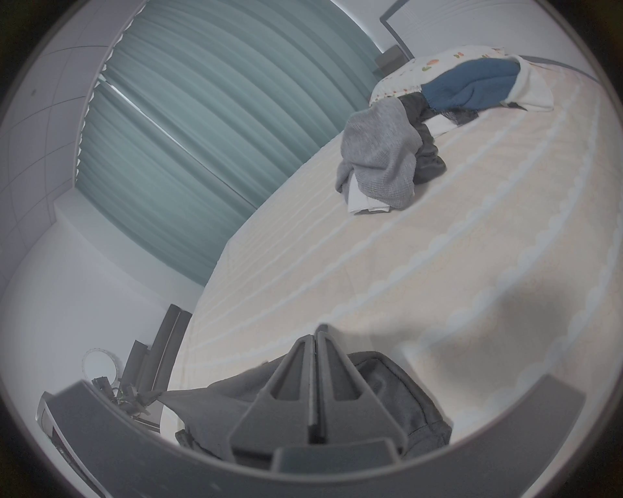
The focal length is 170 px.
**Out of the spot at pixel x=187, y=250 and the spot at pixel x=299, y=133, which is closer in? Reply in plain English.**
Looks like the spot at pixel x=299, y=133.

**I'm trying to figure out if the spot at pixel x=400, y=239 or the spot at pixel x=309, y=106 is closer to the camera. Which? Reply in plain English.**
The spot at pixel x=400, y=239 is closer.

**How far from the spot at pixel x=309, y=106 is the spot at pixel x=400, y=239 in cm? Reply in plain English.**
Approximately 141.6 centimeters.

**If I'm looking through this camera, how far away is the spot at pixel x=376, y=207 in cm? Reply in plain English.**
24.4 centimeters from the camera.

**Checking: how far is the spot at pixel x=299, y=133 from the spot at pixel x=187, y=250 in cm? Reply in plain English.**
My estimate is 190.4 centimeters.

**Find the depth of the spot at pixel x=410, y=277. Give it in cm. Reply in plain English.**
Somewhere near 16.4 centimeters.

**the camera and the spot at pixel x=204, y=172 less than 90 centimeters apart?**
No.

